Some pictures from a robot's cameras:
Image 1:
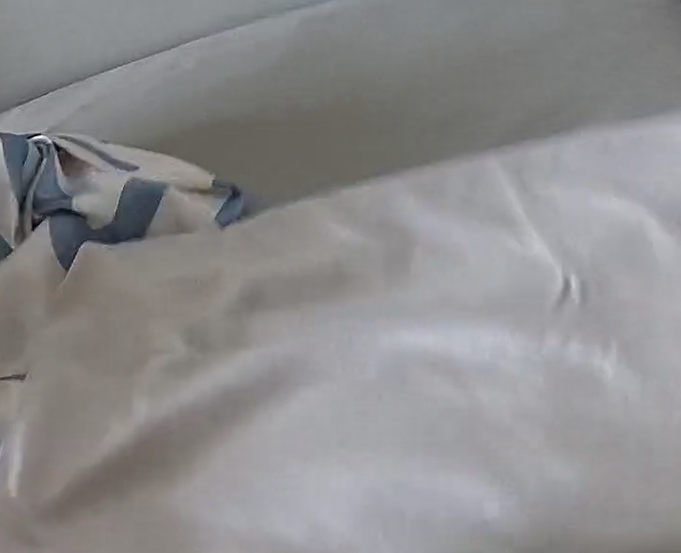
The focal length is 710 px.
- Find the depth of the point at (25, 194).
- 12.8 inches
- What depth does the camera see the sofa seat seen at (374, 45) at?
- 18.2 inches
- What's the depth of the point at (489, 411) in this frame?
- 8.0 inches
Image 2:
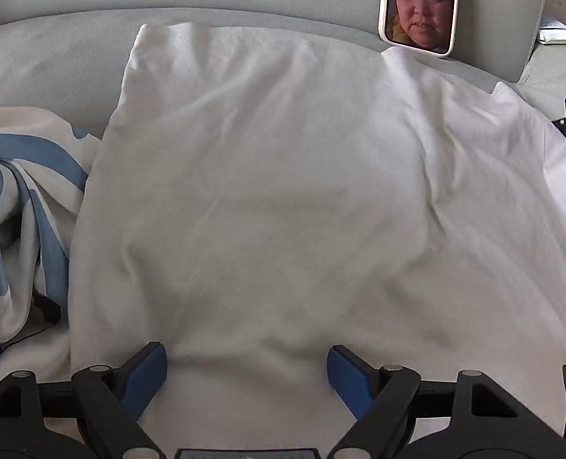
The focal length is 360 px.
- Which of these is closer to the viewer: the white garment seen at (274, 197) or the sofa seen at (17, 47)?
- the white garment
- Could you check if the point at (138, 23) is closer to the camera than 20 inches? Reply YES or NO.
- YES
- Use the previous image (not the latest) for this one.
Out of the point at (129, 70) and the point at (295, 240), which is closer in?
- the point at (295, 240)
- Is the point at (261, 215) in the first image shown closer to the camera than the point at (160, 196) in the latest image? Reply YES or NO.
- NO
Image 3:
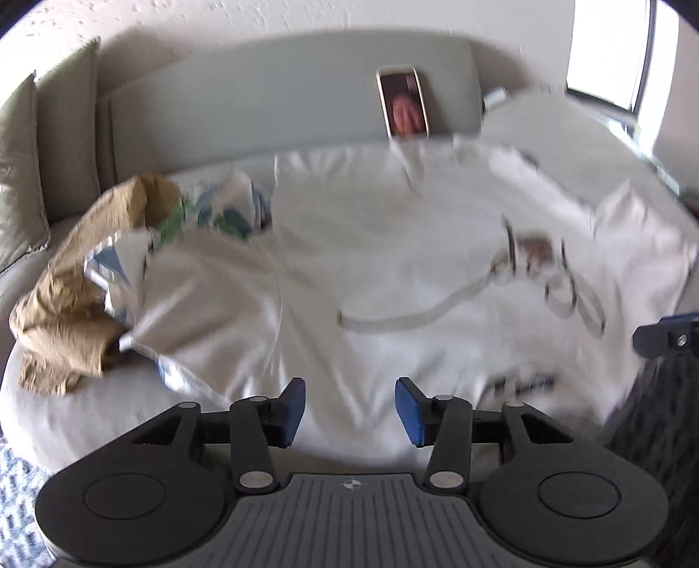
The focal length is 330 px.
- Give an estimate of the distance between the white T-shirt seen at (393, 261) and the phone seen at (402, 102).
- 18.6 inches
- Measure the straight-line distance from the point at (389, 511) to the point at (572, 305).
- 10.8 inches
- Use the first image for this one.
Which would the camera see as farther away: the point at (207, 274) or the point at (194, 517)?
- the point at (207, 274)
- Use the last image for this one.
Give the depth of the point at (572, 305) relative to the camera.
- 9.7 inches
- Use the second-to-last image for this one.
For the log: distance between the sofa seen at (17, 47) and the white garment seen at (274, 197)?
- 12.5 inches
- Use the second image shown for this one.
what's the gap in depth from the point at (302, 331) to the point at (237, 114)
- 2.8 inches
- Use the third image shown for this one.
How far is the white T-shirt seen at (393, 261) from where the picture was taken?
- 12.1 inches
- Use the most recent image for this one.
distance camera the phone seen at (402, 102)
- 22.8 inches
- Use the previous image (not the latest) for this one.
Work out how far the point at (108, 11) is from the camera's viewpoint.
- 11.8 inches
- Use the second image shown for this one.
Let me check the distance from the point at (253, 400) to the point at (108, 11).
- 15.1 inches
